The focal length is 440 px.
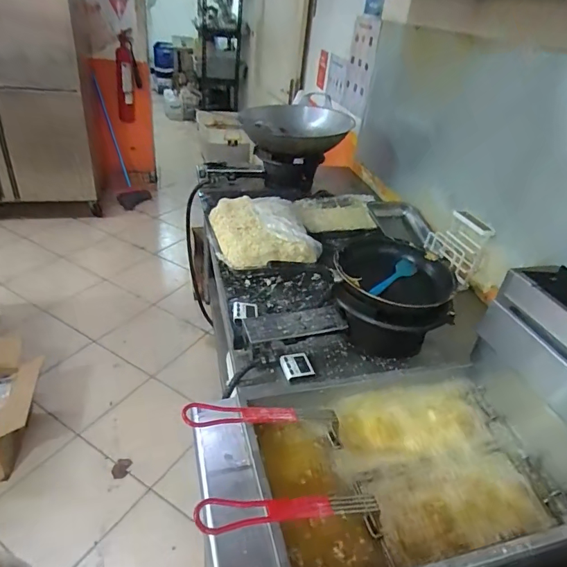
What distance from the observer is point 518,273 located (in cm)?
85.7

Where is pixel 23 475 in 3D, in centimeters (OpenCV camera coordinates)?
(-95.3, 70.3, 160.5)

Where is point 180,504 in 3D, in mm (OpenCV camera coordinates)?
(-359, 773, 1527)

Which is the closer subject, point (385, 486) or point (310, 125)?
point (385, 486)

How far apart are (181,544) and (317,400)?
90.1 cm

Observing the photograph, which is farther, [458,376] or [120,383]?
[120,383]

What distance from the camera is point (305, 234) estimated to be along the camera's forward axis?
138.0 centimetres

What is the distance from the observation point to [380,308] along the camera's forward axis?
981mm

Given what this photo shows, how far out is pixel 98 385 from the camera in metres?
1.953

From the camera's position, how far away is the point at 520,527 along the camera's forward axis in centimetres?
75.4

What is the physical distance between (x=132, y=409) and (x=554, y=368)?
62.74 inches

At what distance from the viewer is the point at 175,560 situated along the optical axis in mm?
1394

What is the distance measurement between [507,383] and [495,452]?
6.19 inches

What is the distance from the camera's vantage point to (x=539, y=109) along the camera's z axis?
142.5cm

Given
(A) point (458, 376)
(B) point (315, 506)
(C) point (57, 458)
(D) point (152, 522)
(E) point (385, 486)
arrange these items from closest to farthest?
(B) point (315, 506)
(E) point (385, 486)
(A) point (458, 376)
(D) point (152, 522)
(C) point (57, 458)

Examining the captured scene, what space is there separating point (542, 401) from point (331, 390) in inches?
17.01

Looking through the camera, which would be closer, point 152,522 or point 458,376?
point 458,376

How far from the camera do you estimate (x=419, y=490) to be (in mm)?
791

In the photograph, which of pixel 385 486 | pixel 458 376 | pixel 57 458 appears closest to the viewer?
pixel 385 486

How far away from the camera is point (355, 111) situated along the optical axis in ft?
6.794

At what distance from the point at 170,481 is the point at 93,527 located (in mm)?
277

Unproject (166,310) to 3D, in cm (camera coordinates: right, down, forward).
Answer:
(-64.4, 14.7, 241.1)

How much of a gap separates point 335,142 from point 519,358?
1.095 meters
